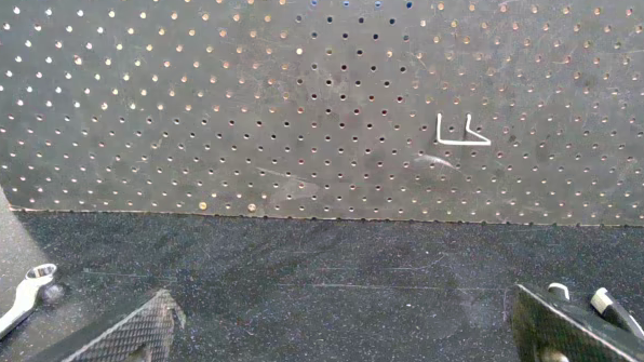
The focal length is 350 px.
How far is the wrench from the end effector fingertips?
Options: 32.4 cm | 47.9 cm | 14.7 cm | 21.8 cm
32.4 cm

